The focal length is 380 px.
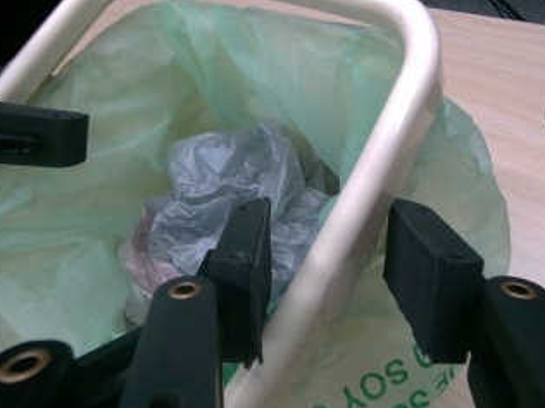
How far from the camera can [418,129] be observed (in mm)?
97

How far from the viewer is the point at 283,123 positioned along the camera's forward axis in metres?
0.183

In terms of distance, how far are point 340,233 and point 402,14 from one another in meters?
0.071

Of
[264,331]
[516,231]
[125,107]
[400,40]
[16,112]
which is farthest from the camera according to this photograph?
[516,231]

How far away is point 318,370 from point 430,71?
0.083 metres

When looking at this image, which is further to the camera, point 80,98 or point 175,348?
point 80,98

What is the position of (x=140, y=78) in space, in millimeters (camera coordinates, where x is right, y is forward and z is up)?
(-64, 187, 62)

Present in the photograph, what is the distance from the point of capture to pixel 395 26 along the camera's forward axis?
0.111m

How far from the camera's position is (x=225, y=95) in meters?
0.200

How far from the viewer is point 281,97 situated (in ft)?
0.570

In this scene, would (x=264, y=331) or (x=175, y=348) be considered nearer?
(x=175, y=348)

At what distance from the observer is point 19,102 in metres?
0.167

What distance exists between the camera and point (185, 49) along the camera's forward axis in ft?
0.612

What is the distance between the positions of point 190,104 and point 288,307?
5.85 inches

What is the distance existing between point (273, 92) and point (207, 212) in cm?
6.5

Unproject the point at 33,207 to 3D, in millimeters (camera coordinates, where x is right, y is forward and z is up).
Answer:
(-101, 165, -1)

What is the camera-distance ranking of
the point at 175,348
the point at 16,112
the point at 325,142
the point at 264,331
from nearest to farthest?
the point at 175,348 < the point at 264,331 < the point at 16,112 < the point at 325,142

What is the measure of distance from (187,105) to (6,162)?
8.9 centimetres

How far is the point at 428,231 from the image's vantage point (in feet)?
0.256

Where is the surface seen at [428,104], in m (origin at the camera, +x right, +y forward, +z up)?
(0.042, 0.098, 0.027)

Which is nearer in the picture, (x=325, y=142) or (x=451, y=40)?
(x=325, y=142)

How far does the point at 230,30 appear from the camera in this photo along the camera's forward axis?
17.0 centimetres

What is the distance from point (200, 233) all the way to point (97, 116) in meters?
0.075
